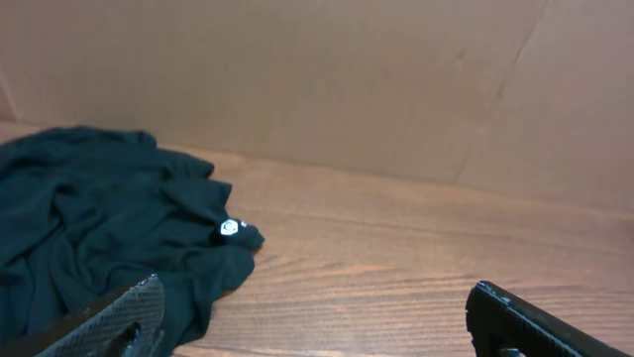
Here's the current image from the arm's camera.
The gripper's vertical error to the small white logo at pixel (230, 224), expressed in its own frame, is 0.132 metres down.
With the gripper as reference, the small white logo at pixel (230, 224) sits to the left.
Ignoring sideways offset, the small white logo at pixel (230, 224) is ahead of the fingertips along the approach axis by 0.231 metres.
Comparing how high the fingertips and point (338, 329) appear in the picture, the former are higher.
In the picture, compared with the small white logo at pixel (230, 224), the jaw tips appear lower.
